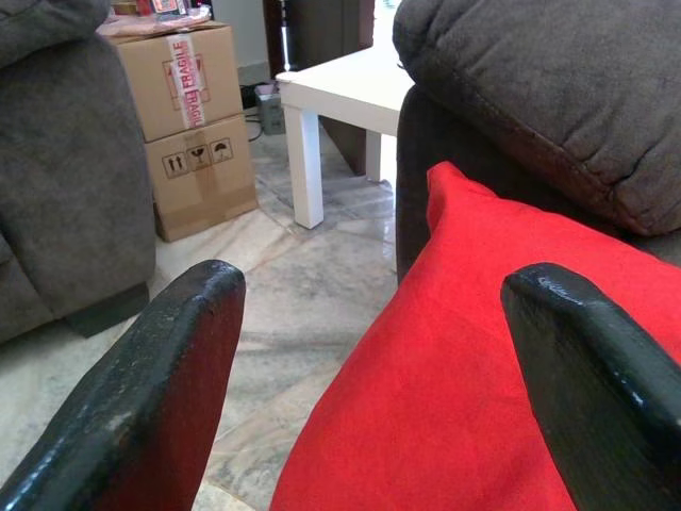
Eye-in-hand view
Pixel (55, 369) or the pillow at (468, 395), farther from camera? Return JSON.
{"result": "pixel (55, 369)"}

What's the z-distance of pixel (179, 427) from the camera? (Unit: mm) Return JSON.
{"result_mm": 64}

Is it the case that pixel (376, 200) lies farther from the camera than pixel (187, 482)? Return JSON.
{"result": true}

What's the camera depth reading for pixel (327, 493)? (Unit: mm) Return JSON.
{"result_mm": 298}

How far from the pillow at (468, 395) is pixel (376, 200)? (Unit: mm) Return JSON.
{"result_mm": 903}

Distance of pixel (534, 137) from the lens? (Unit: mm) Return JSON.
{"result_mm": 284}

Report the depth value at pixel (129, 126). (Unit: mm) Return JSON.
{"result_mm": 640}

